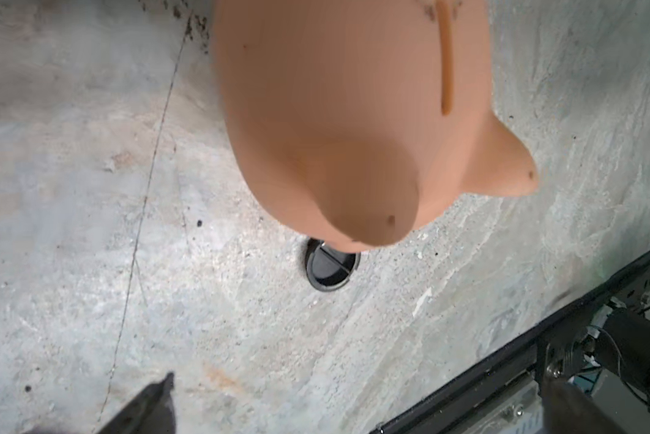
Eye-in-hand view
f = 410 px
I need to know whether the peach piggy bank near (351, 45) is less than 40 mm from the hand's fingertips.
no
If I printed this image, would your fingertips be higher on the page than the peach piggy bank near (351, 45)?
no
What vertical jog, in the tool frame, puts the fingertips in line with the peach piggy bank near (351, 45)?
up 64 mm
